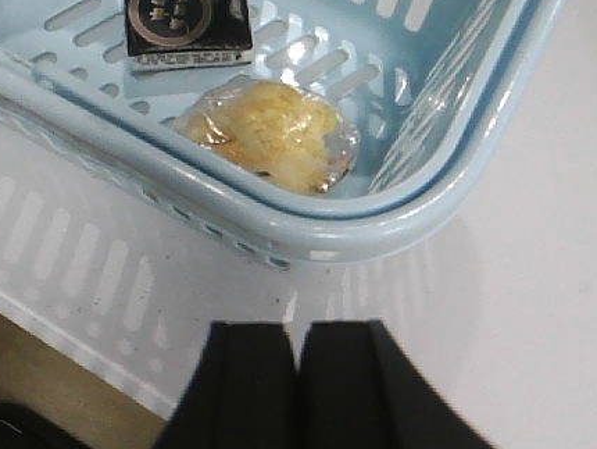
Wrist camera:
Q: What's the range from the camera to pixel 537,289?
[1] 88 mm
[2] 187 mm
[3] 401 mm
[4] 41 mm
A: 3
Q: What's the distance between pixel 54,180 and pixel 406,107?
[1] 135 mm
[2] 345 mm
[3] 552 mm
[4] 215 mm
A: 4
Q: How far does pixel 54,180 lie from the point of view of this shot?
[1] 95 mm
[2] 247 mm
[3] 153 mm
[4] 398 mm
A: 4
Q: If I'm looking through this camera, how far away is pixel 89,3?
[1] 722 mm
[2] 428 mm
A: 2
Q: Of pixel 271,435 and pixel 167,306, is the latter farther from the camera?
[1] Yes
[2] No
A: 1
